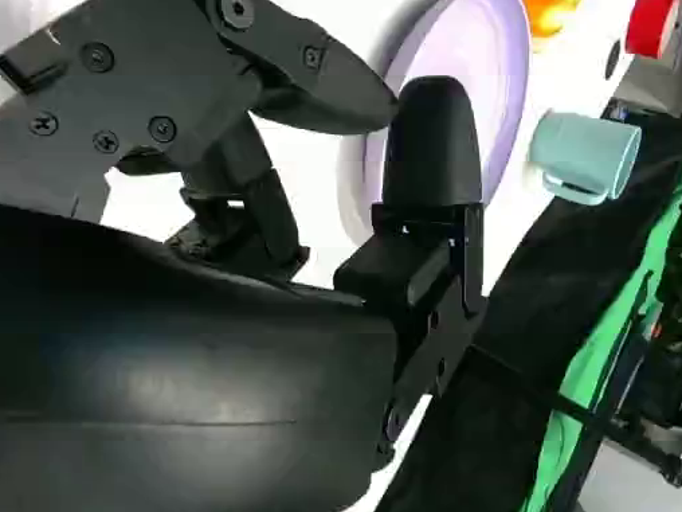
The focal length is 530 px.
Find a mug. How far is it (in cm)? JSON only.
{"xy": [584, 155], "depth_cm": 53.9}
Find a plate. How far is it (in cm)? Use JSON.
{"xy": [489, 54], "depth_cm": 39.4}
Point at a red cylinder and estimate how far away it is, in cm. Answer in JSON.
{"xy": [653, 22], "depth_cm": 72.2}
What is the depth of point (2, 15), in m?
0.149
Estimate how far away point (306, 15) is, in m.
0.242
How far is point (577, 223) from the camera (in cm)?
105.2
